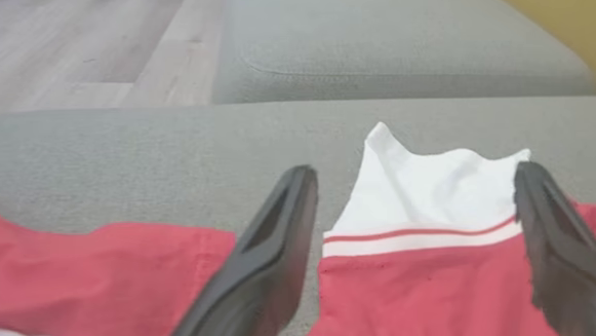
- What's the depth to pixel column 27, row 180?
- 0.381 metres
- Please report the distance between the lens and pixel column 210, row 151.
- 0.407 metres
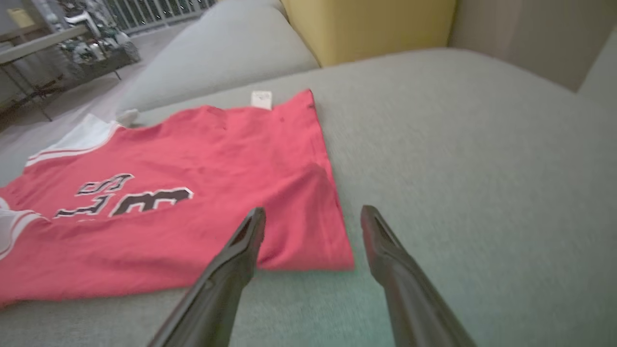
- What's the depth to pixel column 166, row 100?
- 0.593 metres
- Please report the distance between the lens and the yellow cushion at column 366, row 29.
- 0.542 metres
